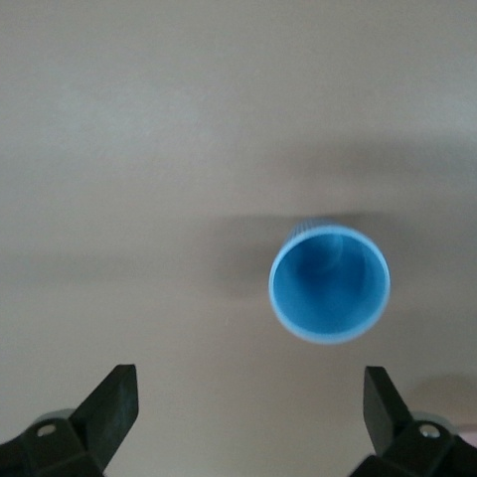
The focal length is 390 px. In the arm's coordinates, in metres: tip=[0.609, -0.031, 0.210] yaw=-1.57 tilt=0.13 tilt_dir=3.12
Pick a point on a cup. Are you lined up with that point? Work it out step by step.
Cup: at (329, 283)
Spot straight below the gripper: (263, 261)
Gap right in the picture ≈ 0.062 m
Gap up in the picture ≈ -0.021 m
Picture right, in the arm's axes = (cos(yaw), sin(yaw)) = (cos(-1.57), sin(-1.57)) = (0.001, -1.000)
Picture up, in the arm's axes = (-sin(yaw), cos(yaw)) = (1.000, 0.001)
Move = gap right × picture right + gap up × picture up = 0.062 × (0.001, -1.000) + (-0.021) × (1.000, 0.001) = (-0.021, -0.062) m
New position = tip + move = (0.609, -0.031) + (-0.021, -0.062) = (0.588, -0.093) m
Length of the move = √((-0.021)² + (-0.062)²) = 0.065 m
Lined up (within 0.02 m)? 0.065 ≥ 0.02, so no
